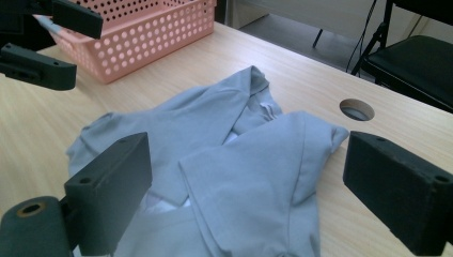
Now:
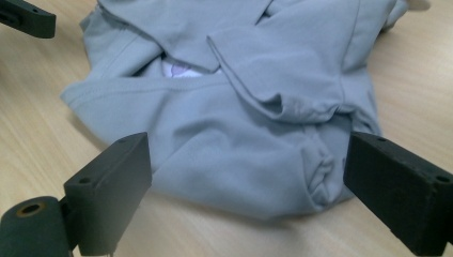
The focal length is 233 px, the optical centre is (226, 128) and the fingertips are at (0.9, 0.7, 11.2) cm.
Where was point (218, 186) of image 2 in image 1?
out of view
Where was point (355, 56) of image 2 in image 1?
[302, 192]
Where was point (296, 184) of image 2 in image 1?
out of view
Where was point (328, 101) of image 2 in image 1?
[276, 246]
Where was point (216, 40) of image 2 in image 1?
[186, 167]
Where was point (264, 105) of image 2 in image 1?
[221, 252]
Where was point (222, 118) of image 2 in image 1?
out of view
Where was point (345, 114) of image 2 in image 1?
out of view
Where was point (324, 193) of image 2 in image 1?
out of view
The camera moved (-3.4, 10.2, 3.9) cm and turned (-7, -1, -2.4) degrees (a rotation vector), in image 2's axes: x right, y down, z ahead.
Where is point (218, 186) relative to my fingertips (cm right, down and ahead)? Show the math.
In image 1: out of view, so can't triangulate
Depth ≈ 13.1 cm
Right of the camera = (x - centre x) * depth / focal length = (218 - 226) * 13.1 / 233 = -0.4 cm
Down from the camera = (y - centre y) * depth / focal length = (186 - 128) * 13.1 / 233 = 3.3 cm
From the fingertips = (right, down, depth) - fingertips = (-0.4, 3.3, 13.1) - (0.9, 0.7, 11.2) = (-1.3, 2.6, 1.9) cm
Between the fingers? no
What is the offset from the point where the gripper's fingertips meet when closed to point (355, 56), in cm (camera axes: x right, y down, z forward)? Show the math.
In image 1: (302, 192)
Lens distortion: small
With the camera's turn undone = (302, 192) rotated by (7, 1, 2.4) degrees = (302, 166)
Shift in y = 166 - 56 = 110 px
Pixels from centre = 166 - 128 = 38 px
Depth = (focal length * move down - pixels from centre * move ahead) / shift = (233 * 10.2 - 38 * 3.9) / 110 = (2376.6 - 148.2) / 110 = 2228.4 / 110 = 20.3 cm
Right of the camera ≈ 11.4 cm
Down from the camera ≈ -6.3 cm
From the fingertips = (right, down, depth) - fingertips = (11.4, -6.3, 20.3) - (0.9, 0.7, 11.2) = (10.5, -7.0, 9.1) cm
Between the fingers? no
